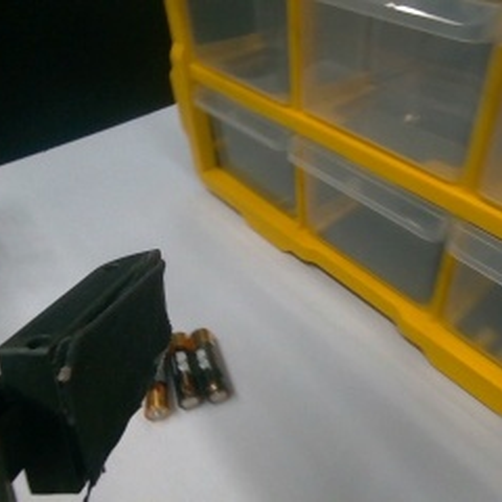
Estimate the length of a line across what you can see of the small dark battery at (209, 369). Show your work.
Actual size ≈ 4.9 cm
Endpoints: (198, 329), (219, 402)
Size in the image = √((219 - 198)² + (402 - 329)²) = 76 px
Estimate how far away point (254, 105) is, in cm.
30.8
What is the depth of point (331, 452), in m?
0.248
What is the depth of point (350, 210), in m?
0.288
